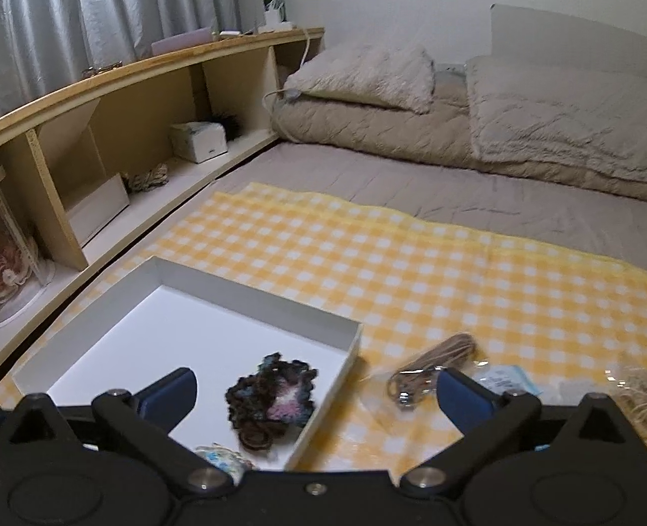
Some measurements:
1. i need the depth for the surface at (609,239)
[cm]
52.6 cm
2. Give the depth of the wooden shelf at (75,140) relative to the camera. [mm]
610 mm
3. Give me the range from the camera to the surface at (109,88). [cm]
49.2 cm
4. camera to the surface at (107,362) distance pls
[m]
0.390 m
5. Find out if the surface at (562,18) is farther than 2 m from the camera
no
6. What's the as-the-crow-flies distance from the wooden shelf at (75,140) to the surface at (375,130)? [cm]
67.9 cm
